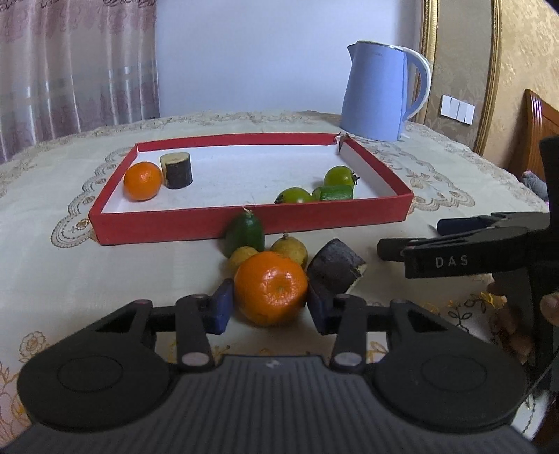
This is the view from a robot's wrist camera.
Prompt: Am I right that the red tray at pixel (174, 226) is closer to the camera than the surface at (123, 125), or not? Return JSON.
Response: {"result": true}

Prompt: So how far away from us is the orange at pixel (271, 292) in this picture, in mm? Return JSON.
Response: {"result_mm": 131}

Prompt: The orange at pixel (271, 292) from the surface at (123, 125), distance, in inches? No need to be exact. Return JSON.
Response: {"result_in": 25}

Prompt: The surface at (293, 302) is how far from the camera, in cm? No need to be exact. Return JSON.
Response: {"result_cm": 13}

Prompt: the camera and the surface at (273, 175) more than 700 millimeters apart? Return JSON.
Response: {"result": false}

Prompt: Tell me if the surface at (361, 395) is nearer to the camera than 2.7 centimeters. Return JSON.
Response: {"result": false}

